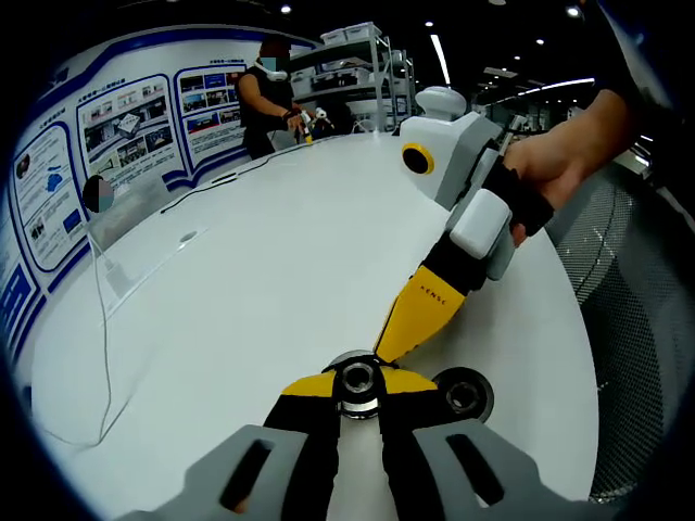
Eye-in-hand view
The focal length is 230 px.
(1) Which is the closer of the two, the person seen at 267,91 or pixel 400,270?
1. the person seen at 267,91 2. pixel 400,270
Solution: 2.
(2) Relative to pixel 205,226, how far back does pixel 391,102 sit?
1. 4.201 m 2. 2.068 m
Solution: 2.
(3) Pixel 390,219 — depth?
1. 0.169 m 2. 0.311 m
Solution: 2.
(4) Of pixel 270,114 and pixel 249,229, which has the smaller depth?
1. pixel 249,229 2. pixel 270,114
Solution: 1.
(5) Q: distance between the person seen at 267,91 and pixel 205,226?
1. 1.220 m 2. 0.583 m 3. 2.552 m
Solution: 1.
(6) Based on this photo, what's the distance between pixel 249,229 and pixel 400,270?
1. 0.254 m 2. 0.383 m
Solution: 1.
